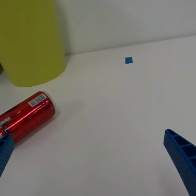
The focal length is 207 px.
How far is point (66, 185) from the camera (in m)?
0.255
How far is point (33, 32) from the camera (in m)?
0.449
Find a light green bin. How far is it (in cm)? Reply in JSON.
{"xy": [24, 33], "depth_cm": 44.2}
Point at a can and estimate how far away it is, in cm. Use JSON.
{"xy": [22, 115], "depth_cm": 33.1}
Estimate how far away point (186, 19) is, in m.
0.579
